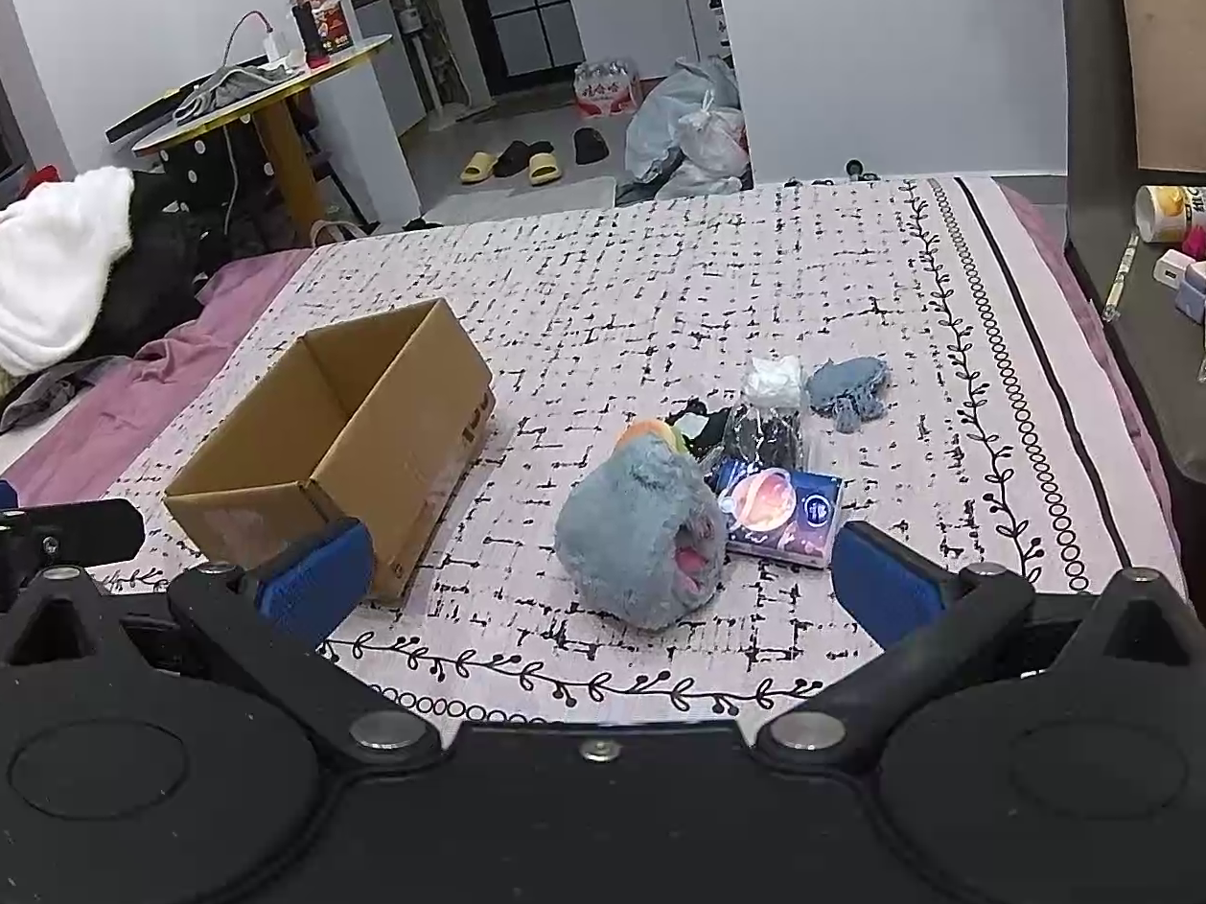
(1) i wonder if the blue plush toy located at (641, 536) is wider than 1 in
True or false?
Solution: True
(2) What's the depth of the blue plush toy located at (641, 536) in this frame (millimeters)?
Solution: Approximately 344 mm.
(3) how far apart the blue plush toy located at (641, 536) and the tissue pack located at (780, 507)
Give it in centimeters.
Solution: Roughly 9.1 cm.
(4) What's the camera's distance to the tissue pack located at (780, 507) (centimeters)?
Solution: 38.6 cm from the camera.
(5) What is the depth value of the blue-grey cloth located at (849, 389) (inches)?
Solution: About 18.7 in.
